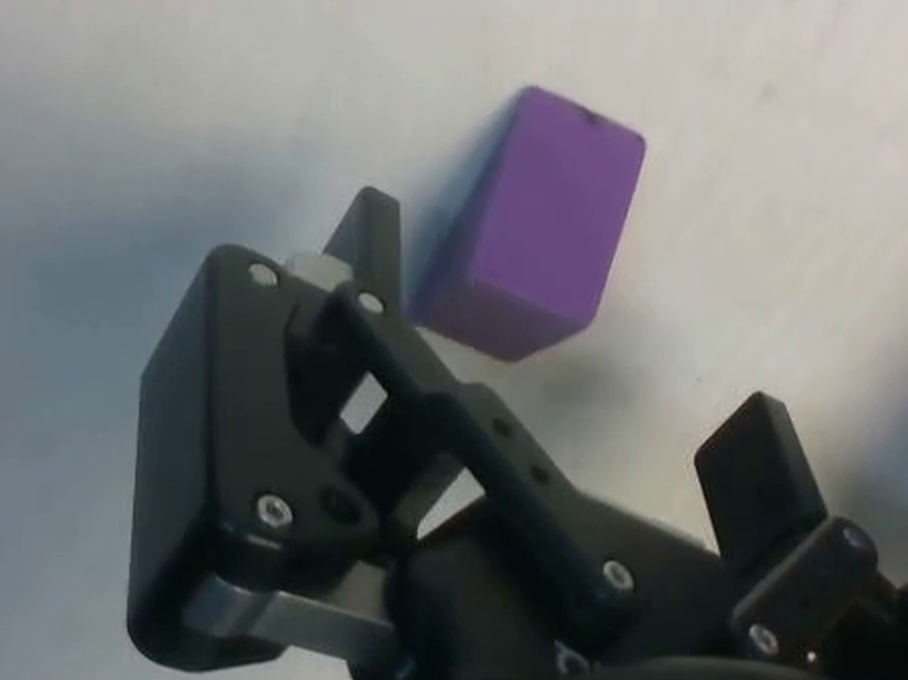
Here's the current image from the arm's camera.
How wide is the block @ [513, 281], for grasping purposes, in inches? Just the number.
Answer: 1.2
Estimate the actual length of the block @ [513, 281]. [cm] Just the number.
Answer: 5.6
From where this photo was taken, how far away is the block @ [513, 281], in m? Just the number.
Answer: 0.245
